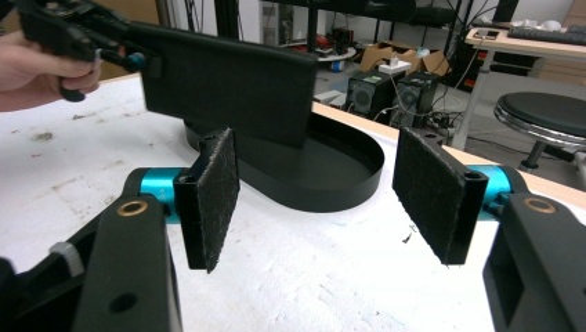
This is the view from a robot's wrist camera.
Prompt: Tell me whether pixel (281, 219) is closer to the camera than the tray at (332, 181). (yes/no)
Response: yes

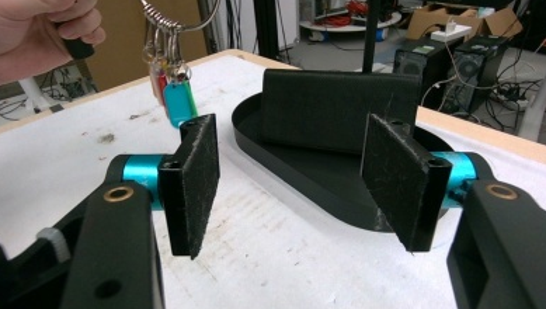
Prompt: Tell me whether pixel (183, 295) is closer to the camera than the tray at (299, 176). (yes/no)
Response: yes

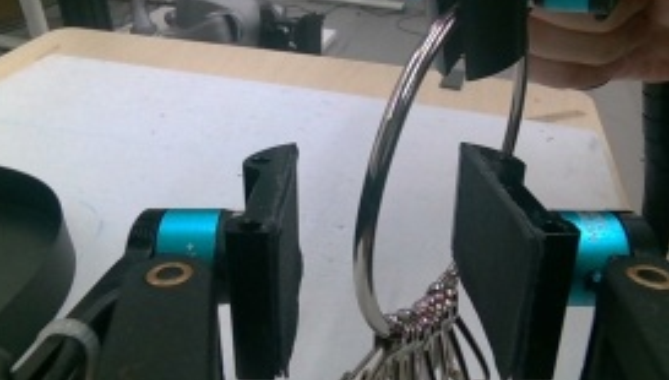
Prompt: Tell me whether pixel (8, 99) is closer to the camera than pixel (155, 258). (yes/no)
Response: no

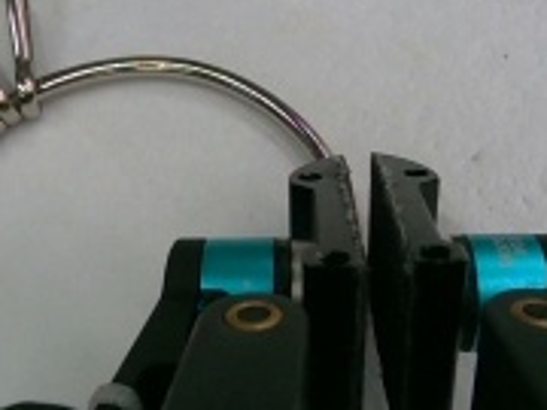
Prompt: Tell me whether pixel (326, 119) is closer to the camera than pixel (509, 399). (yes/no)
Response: no

